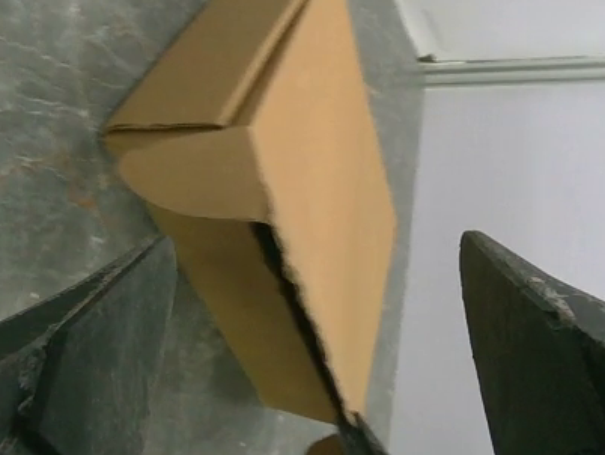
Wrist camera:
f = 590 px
Let me know the depth of point column 467, row 225. -> Approx. 86.6 cm.
Can you tell how much farther the camera is from point column 428, row 240 than from point column 157, row 202? -> Approx. 62.4 cm.
Depth of point column 367, row 299 from the viewer? -> Approx. 43.4 cm.
Check whether the distance from the camera to point column 431, row 350 is below 40 cm. Write 1 for yes and 0 for no. -> 0
What's the front-to-back distance from point column 152, row 160 to point column 294, row 92, relative to the camera? -> Approx. 4.4 cm.
Determine the distance from point column 428, row 240 to point column 367, row 299. -> Approx. 46.2 cm.
Give me the direct distance from point column 152, row 160 to point column 157, row 202. -> Approx. 1.8 cm.
